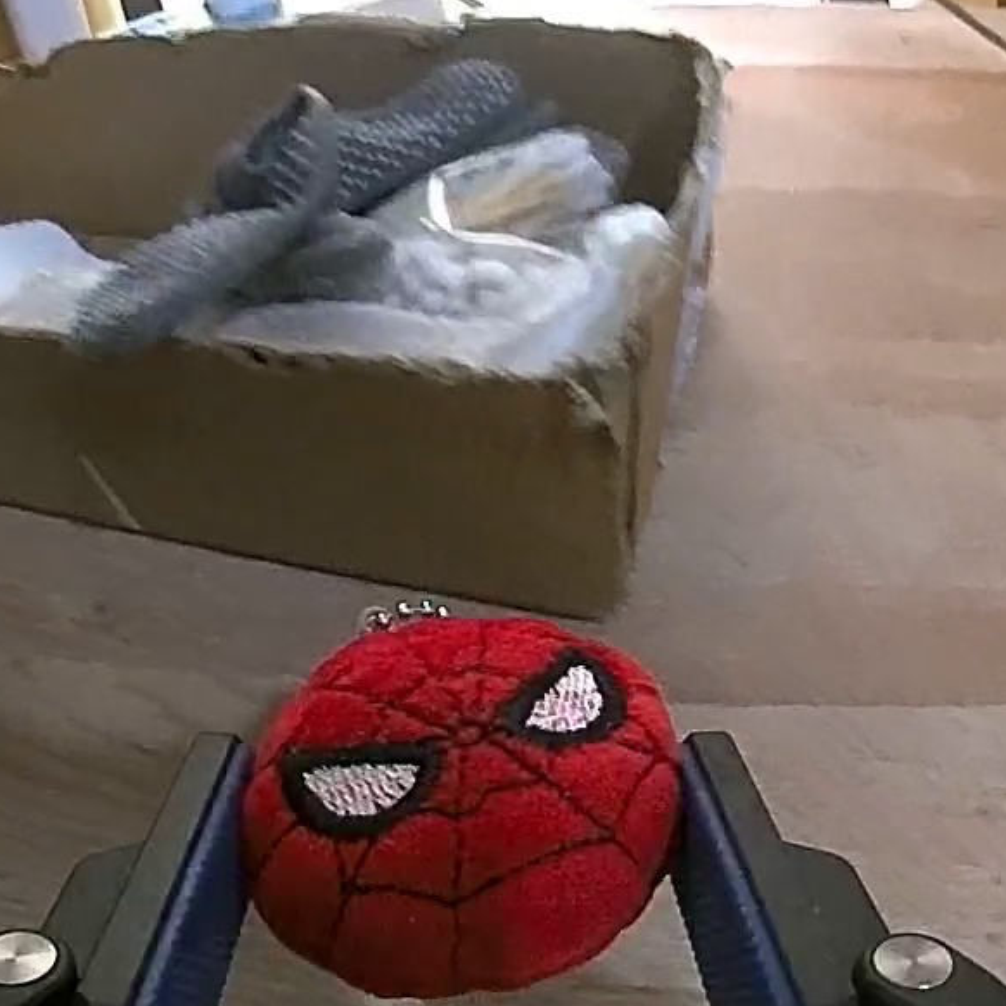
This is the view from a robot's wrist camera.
true width of the red spider-mask plush located at [460, 809] ... 4.6 centimeters.
the red spider-mask plush located at [460, 809] depth estimate ... 10.3 centimeters.
measured depth of the box located at [393, 474] ... 18.3 centimeters.
Euclidean distance the box located at [393, 474] to the red spider-mask plush located at [460, 809] ... 8.8 centimeters.
